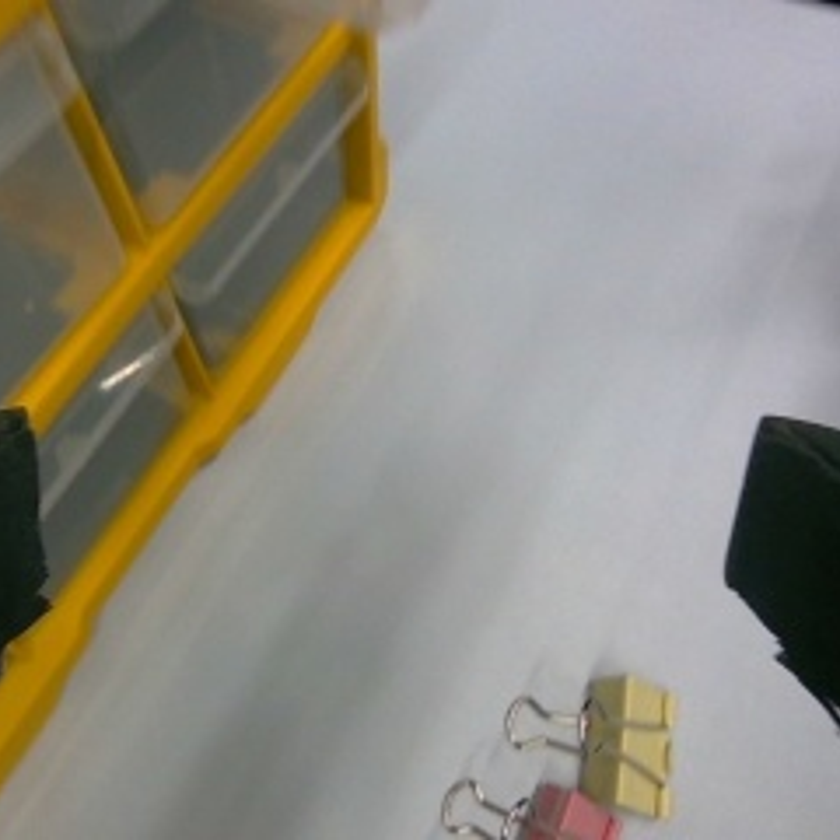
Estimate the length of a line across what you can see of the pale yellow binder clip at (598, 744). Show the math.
Actual size: about 5.4 cm
Endpoints: (508, 741), (669, 748)
Size in the image = sqrt((669 - 508)^2 + (748 - 741)^2) = 161 px
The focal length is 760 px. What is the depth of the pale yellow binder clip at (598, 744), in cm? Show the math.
Distance from the camera = focal length * actual size / size in the image = 760 * 5.4 / 161 = 25.5 cm
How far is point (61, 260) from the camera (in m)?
0.202
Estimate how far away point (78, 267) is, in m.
0.210
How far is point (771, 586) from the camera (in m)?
0.084
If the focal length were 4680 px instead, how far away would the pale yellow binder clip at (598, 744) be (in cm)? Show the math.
Distance from the camera = focal length * actual size / size in the image = 4680 * 5.4 / 161 = 157.0 cm
